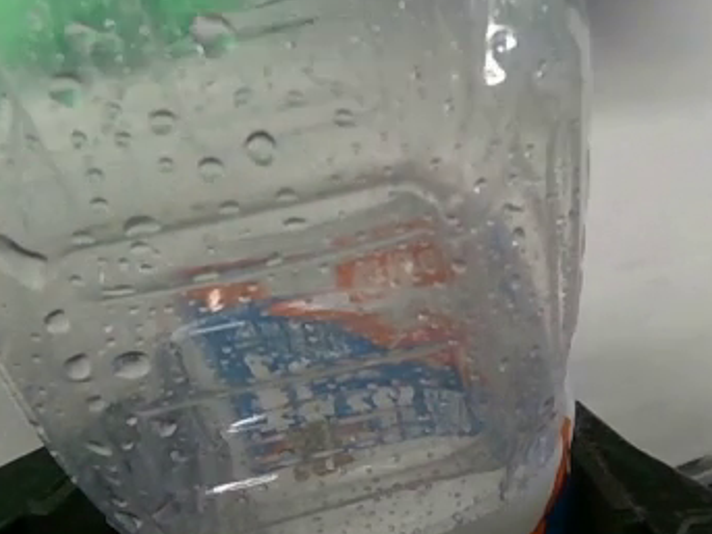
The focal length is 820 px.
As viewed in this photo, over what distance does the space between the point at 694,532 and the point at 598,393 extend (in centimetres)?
42.6

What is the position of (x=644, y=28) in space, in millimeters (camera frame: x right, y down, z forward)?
(164, -136, 462)

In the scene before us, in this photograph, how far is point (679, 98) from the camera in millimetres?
482

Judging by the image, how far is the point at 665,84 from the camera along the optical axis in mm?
476

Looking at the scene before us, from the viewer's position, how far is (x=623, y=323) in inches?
19.12

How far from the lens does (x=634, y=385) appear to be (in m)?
0.50

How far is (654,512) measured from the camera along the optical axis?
0.09 m

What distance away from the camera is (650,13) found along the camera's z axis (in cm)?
46.3

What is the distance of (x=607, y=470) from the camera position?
97 mm

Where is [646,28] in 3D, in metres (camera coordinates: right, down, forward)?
(0.166, -0.136, 0.463)

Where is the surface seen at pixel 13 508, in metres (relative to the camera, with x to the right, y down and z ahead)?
(-0.037, 0.026, 0.087)

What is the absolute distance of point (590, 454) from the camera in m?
0.11

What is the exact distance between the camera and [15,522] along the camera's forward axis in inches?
3.24
